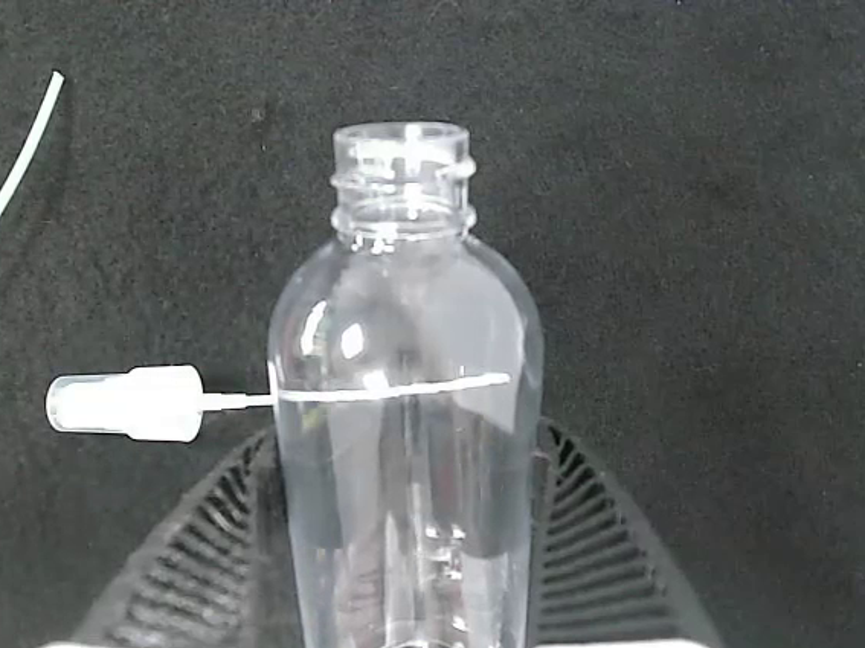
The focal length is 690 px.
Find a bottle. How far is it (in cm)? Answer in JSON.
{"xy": [406, 342], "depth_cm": 12.4}
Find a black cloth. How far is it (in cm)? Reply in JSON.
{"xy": [694, 186], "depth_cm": 22.2}
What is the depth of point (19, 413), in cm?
22.1
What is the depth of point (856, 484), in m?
0.21
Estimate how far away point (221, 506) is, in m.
0.13
